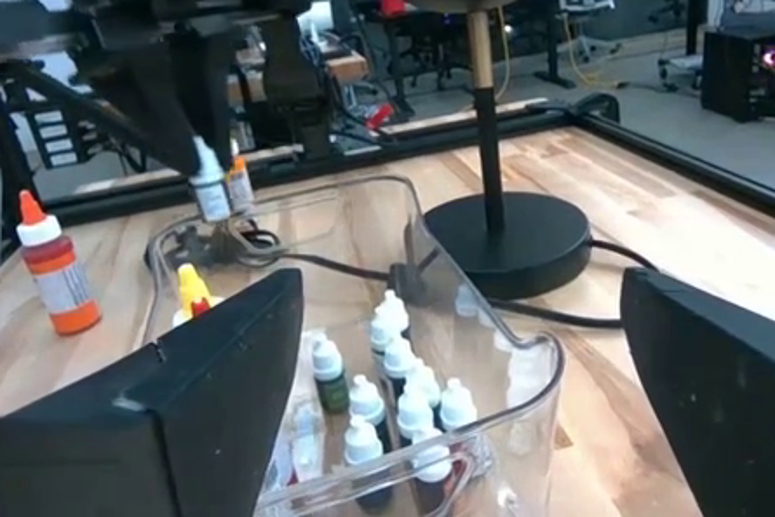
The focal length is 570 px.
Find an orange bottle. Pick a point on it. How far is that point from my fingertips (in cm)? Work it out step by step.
Where the fingertips would meet: at (480, 304), depth ~ 10.9 cm
Orange bottle: at (51, 268), depth ~ 43.9 cm
Forward = object depth - fingertip depth = 43.9 - 10.9 = 33.0 cm
Right of the fingertips ~ -30.2 cm
Down from the fingertips ~ 2.9 cm
Distance = sqrt(forward**2 + right**2 + down**2) = sqrt(33.0**2 + (-30.2)**2 + 2.9**2) = 44.8 cm
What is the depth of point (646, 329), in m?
0.105
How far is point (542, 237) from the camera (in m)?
0.456
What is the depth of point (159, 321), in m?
0.457
